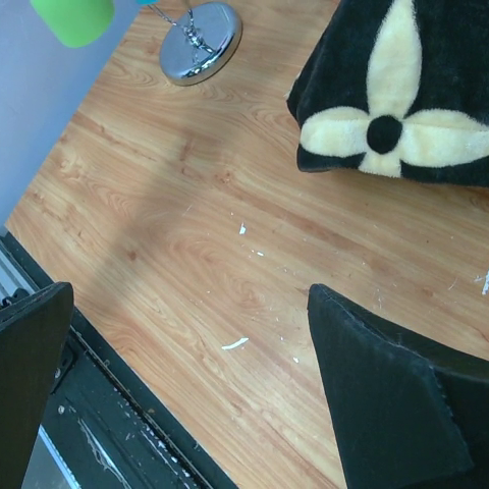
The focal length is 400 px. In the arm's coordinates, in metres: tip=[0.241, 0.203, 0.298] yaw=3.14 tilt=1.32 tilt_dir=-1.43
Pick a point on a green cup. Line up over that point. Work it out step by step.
Green cup: at (76, 20)
Going straight down, the gripper lands at: (348, 366)
Offset right in the image ≈ -0.205 m
Offset up in the image ≈ 0.372 m
Image right, in the arm's axes = (cos(yaw), sin(yaw)) = (cos(3.14), sin(3.14)) = (-1.000, 0.002)
Image up, in the arm's axes = (-sin(yaw), cos(yaw)) = (-0.002, -1.000)
Move = offset right · image right + offset up · image up = -0.205 · (-1.000, 0.002) + 0.372 · (-0.002, -1.000) = (0.204, -0.372) m
Target = tip + move = (0.241, 0.203) + (0.204, -0.372) = (0.445, -0.169) m
Length of the move = √(0.204² + (-0.372)²) = 0.424 m
Lined up to begin with (within 0.02 m)? 0.424 ≥ 0.02, so no
